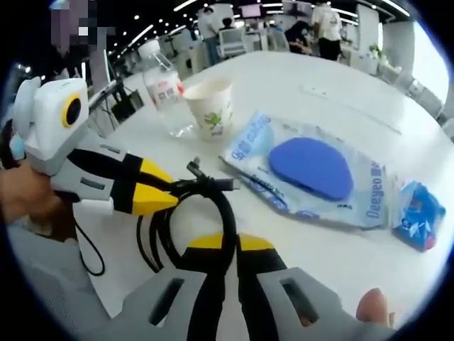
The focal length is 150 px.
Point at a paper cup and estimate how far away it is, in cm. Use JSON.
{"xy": [208, 99], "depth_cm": 16.9}
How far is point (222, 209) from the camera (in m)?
0.136
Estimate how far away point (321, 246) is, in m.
0.112
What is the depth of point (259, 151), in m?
0.188
